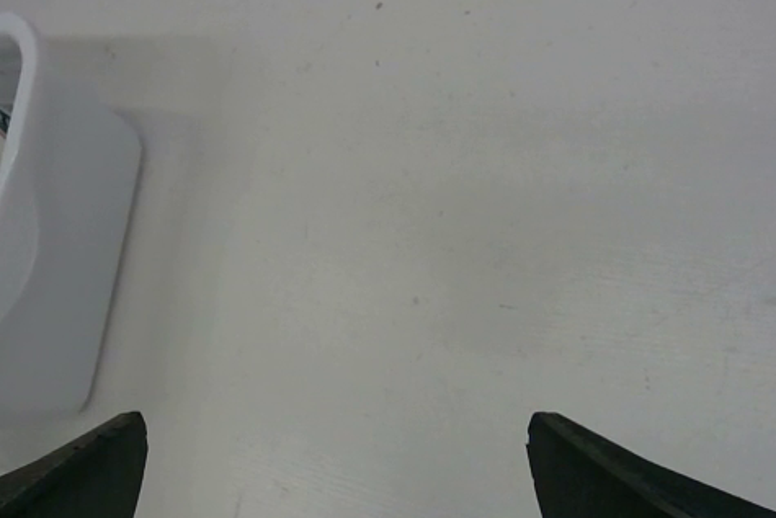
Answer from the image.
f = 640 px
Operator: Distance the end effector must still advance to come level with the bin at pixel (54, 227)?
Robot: 11.0in forward.
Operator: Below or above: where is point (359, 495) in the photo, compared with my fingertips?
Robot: Point (359, 495) appears below the fingertips in the photo.
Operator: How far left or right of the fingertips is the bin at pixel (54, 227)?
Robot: Roughly 7.9in left.
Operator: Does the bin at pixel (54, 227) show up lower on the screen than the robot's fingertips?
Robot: No.
